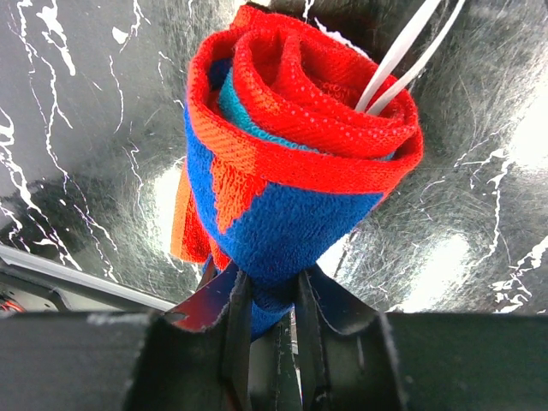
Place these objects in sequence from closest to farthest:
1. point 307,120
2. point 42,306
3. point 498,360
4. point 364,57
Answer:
point 498,360, point 307,120, point 364,57, point 42,306

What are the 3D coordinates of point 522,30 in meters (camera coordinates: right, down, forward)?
(0.071, -0.052, 0.096)

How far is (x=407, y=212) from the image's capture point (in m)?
0.148

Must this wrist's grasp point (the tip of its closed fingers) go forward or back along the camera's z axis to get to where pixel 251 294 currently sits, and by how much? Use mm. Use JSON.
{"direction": "back", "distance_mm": 29}

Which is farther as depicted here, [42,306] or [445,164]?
[42,306]

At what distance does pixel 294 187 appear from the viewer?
0.082 meters

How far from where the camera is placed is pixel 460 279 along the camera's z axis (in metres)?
0.166

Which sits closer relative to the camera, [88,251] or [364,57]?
[364,57]

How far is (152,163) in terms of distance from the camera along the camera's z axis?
0.172 m

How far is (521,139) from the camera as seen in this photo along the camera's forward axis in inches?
4.54

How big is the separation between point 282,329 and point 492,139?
4.45 inches

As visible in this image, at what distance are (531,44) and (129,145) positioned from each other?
0.165 m

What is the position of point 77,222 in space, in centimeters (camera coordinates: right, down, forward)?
(-13.8, 0.9, 22.9)

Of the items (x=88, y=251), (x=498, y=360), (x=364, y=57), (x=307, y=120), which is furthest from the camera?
(x=88, y=251)

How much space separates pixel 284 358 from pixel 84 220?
0.545ft

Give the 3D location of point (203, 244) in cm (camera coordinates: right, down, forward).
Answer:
(-3.8, 1.8, 17.1)

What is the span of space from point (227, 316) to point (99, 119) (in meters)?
0.131

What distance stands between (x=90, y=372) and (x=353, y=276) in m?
0.168

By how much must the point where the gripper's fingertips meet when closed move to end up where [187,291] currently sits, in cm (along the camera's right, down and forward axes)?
(-6.5, 4.2, 10.0)

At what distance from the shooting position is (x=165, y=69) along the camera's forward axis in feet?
0.443

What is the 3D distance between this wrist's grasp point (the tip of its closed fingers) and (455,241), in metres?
0.083

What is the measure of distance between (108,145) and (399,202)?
14.6 centimetres

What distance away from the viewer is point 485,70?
10.5 centimetres

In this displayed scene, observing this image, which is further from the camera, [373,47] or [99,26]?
[99,26]

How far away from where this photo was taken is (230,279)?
102mm

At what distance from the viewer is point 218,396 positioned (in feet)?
0.234

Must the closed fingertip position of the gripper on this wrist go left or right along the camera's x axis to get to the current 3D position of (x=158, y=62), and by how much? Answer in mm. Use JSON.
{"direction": "left", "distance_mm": 46}
